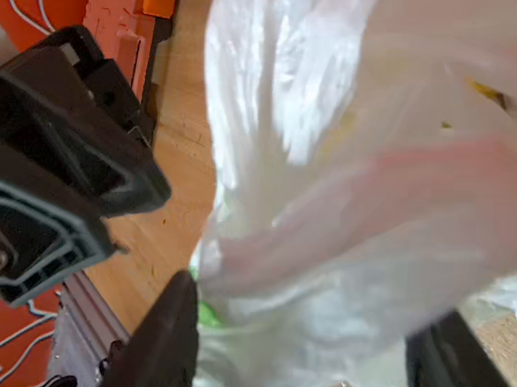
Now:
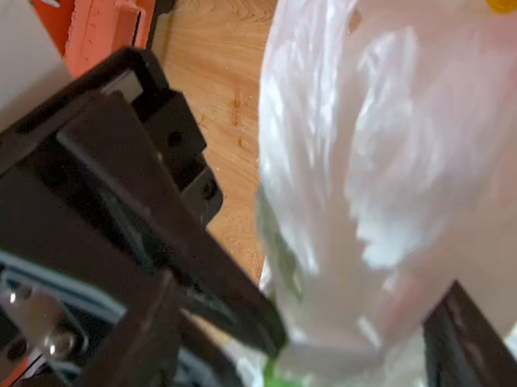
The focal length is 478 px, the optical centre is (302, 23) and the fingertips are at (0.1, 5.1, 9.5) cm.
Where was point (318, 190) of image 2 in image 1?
[248, 118]
